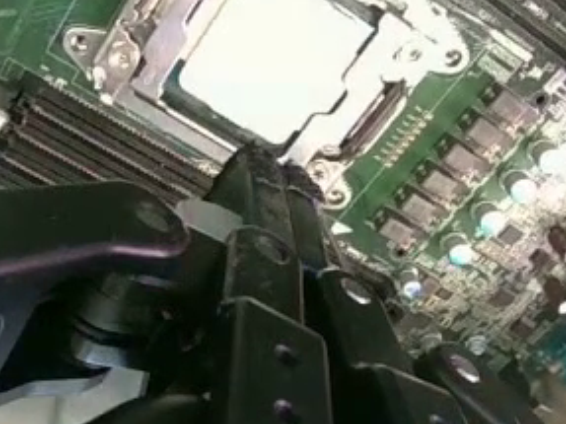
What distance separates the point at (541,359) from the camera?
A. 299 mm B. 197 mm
A
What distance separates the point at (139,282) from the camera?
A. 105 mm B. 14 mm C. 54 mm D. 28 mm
A
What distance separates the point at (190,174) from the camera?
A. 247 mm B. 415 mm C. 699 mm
A
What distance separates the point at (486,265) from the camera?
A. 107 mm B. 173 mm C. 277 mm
C
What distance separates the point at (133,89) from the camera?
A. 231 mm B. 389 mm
A
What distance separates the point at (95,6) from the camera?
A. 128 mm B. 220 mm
B
